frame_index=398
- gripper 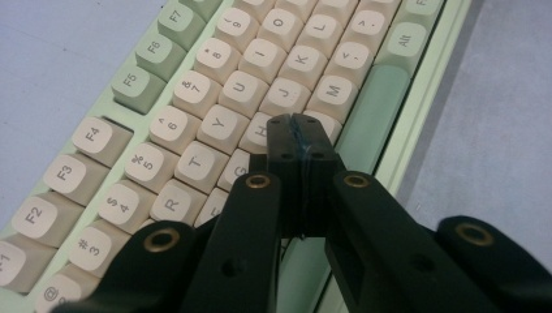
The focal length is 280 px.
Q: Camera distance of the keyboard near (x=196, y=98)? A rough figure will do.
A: The distance from the camera to the keyboard near (x=196, y=98) comes out to 12 cm.
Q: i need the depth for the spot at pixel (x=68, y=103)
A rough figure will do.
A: Seen from the camera, the spot at pixel (x=68, y=103) lies at a depth of 18 cm.
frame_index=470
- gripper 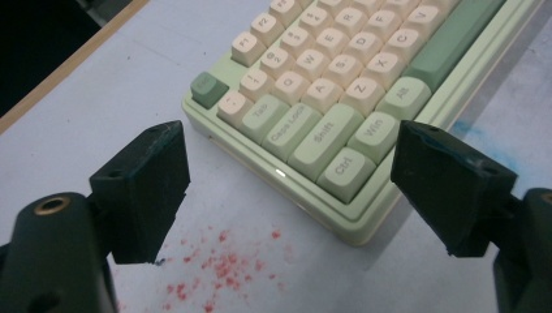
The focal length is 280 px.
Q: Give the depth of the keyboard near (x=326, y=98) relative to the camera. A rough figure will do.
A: The camera is separated from the keyboard near (x=326, y=98) by 15 cm.
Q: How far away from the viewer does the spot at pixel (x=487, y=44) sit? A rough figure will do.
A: From the lens, the spot at pixel (x=487, y=44) is about 14 cm away.
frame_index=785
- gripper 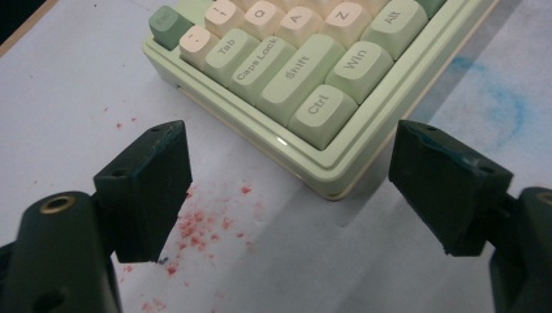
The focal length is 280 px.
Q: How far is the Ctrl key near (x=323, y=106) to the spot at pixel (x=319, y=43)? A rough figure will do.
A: The estimated distance from the spot at pixel (x=319, y=43) to the Ctrl key near (x=323, y=106) is 3 cm.
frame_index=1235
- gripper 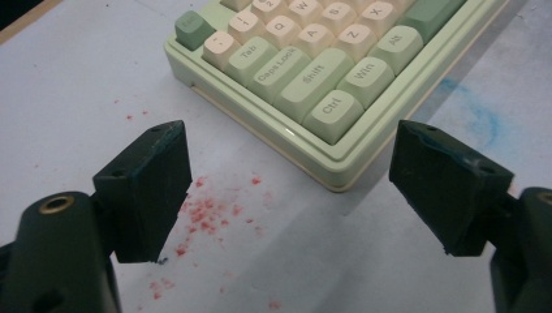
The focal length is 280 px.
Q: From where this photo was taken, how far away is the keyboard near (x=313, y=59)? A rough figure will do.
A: In this image, the depth of the keyboard near (x=313, y=59) is roughly 14 cm.
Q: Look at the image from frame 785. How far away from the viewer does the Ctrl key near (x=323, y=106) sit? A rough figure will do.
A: The picture puts the Ctrl key near (x=323, y=106) at a depth of 10 cm.
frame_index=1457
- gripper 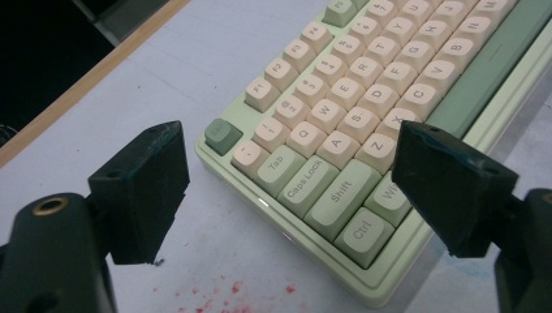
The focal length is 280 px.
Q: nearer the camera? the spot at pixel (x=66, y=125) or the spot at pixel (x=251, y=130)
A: Out of the spot at pixel (x=66, y=125) and the spot at pixel (x=251, y=130), closest to the camera is the spot at pixel (x=251, y=130).
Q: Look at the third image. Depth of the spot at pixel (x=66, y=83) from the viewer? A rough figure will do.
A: The spot at pixel (x=66, y=83) lies at roughly 23 cm from the camera.
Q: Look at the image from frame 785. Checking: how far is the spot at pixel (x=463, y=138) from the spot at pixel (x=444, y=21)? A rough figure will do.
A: Between the spot at pixel (x=463, y=138) and the spot at pixel (x=444, y=21), the distance is 5 cm.
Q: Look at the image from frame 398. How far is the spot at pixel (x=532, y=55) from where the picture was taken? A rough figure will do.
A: As far as I can tell, the spot at pixel (x=532, y=55) is 14 cm from the camera.
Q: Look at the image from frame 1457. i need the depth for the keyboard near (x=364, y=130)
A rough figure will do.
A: The z-distance from the camera to the keyboard near (x=364, y=130) is 15 cm.
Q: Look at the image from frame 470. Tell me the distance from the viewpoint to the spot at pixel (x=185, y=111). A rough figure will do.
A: The distance from the camera to the spot at pixel (x=185, y=111) is 18 cm.
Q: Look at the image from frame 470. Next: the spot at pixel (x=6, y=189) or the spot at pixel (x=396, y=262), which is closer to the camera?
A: Of the spot at pixel (x=6, y=189) and the spot at pixel (x=396, y=262), the lower depth value goes to the spot at pixel (x=396, y=262).
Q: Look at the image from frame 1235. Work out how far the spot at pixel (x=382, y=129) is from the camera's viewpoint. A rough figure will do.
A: The depth at the spot at pixel (x=382, y=129) is 12 cm.
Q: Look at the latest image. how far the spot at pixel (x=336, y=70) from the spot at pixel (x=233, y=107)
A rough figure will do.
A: The spot at pixel (x=336, y=70) and the spot at pixel (x=233, y=107) are 7 cm apart.
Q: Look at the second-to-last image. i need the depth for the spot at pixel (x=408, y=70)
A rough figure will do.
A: As far as I can tell, the spot at pixel (x=408, y=70) is 13 cm from the camera.
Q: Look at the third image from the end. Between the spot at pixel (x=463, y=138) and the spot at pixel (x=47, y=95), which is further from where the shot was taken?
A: When the spot at pixel (x=47, y=95) and the spot at pixel (x=463, y=138) are compared by camera distance, the farther is the spot at pixel (x=47, y=95).
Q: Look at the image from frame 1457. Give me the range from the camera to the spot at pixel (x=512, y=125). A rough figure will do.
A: Looking through the camera, the spot at pixel (x=512, y=125) is about 15 cm away.
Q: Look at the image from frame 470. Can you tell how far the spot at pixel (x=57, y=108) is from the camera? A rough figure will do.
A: The spot at pixel (x=57, y=108) sits 30 cm from the camera.
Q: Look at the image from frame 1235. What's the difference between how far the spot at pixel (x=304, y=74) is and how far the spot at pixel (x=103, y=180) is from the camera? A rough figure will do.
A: The depth of the spot at pixel (x=304, y=74) exceeds that of the spot at pixel (x=103, y=180) by 6 cm.
